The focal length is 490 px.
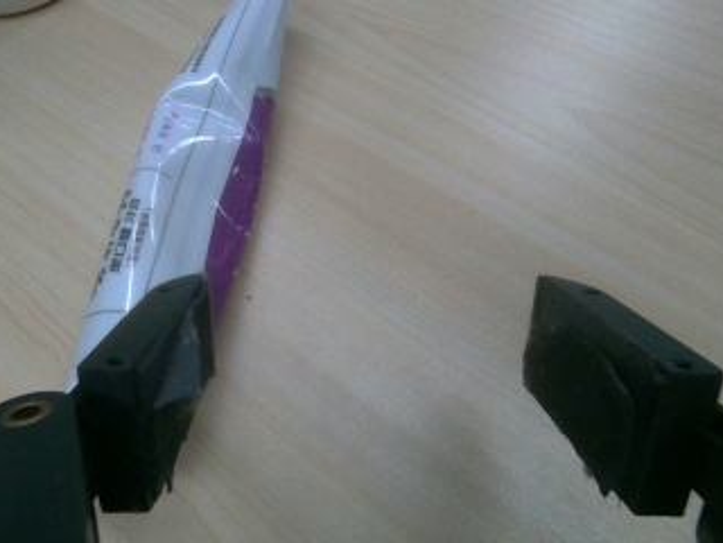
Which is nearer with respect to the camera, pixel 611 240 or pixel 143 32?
pixel 611 240

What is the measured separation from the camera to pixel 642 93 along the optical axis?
0.20 m

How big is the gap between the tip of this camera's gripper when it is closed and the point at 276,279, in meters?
0.05

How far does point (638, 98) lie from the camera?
0.658 ft

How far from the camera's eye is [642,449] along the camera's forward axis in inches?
2.76

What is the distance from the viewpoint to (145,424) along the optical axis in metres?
0.06

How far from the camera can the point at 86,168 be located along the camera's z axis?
0.558 feet

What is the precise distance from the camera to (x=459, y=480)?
12.6 cm

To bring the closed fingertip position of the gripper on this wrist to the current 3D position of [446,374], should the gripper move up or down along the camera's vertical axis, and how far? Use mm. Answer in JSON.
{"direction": "down", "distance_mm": 22}

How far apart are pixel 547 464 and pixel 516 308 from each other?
0.145 ft

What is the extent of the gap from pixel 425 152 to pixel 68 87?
14.7 centimetres

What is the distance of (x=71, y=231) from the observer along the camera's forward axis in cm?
15.6

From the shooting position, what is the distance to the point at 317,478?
0.12 metres

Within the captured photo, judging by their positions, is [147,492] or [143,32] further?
[143,32]

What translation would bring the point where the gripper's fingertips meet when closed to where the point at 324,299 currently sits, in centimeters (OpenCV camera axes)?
(-1.2, 0.2, 3.6)

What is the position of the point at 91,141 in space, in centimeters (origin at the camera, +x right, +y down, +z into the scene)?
(-10.2, -4.9, 17.7)

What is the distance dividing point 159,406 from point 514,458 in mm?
96

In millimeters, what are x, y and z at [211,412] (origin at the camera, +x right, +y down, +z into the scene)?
(-41, 38, 130)

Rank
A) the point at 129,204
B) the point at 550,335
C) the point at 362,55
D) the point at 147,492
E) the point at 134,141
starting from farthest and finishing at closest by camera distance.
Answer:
the point at 362,55 > the point at 134,141 > the point at 129,204 > the point at 550,335 > the point at 147,492

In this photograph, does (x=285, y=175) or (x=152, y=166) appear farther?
(x=285, y=175)

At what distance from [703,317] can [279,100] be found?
16.1 cm

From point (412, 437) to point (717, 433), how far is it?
74mm

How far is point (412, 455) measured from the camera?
0.420 ft

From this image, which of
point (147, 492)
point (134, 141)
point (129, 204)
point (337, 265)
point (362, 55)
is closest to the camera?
point (147, 492)

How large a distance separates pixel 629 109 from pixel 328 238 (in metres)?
0.13

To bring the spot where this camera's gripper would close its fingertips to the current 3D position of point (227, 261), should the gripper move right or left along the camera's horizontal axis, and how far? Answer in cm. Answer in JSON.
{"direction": "left", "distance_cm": 4.0}

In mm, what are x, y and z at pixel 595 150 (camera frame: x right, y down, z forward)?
(85, -44, 185)
